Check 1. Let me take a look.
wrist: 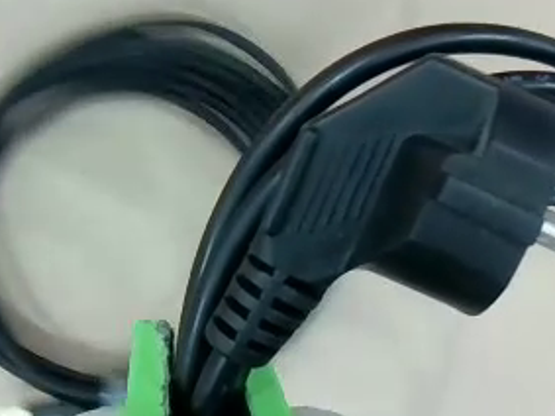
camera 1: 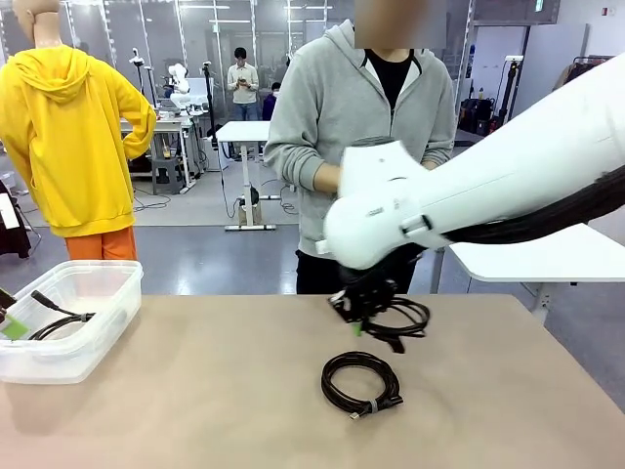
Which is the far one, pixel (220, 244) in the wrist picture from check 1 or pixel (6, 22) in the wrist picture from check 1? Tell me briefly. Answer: Farther: pixel (6, 22) in the wrist picture from check 1
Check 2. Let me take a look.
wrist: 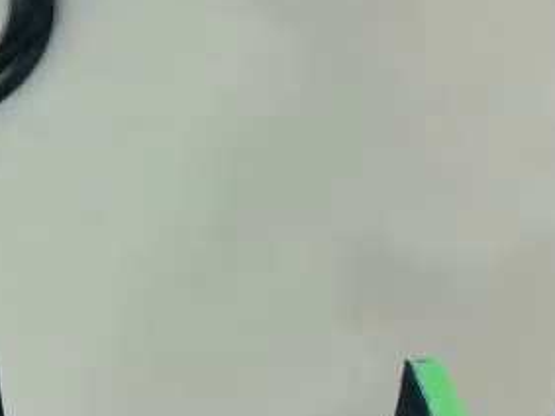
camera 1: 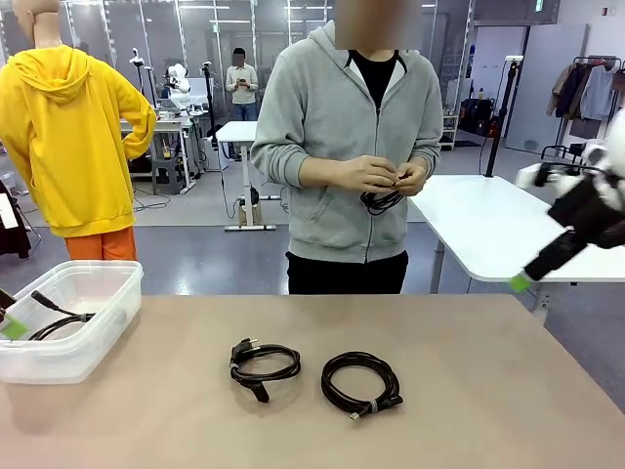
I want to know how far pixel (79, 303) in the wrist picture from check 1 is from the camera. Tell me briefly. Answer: I'd estimate 267 mm.
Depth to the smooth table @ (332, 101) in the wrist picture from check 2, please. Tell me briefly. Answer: Approximately 417 mm.
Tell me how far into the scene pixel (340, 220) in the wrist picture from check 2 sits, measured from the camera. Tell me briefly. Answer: 412 mm or so.
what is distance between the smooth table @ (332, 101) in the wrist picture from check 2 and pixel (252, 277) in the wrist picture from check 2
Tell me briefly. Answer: Approximately 113 mm.
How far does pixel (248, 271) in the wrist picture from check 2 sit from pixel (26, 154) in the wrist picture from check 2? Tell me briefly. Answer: ~145 mm
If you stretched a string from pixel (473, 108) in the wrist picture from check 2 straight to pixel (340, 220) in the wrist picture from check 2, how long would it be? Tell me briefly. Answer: Around 110 mm.
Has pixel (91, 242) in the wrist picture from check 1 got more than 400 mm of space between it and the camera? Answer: no
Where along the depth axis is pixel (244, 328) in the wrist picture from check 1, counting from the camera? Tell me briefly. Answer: It's roughly 130 mm from the lens.
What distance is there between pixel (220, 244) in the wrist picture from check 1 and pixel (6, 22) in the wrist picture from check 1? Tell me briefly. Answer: That's roughly 142 mm.
